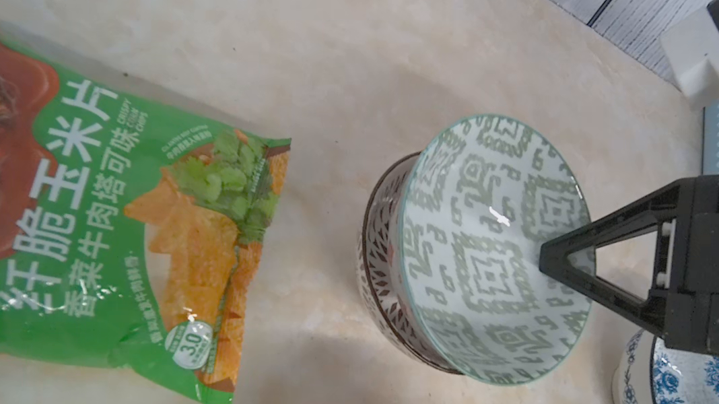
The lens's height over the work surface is 9.3 inches.
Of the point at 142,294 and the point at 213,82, the point at 213,82 is lower.
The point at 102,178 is 1.6 inches above the work surface.
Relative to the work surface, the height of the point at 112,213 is 1.5 inches.
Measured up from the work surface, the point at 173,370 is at 1.0 inches.
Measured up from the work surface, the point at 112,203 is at 1.5 inches.
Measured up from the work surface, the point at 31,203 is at 1.5 inches.
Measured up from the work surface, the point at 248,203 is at 0.9 inches.
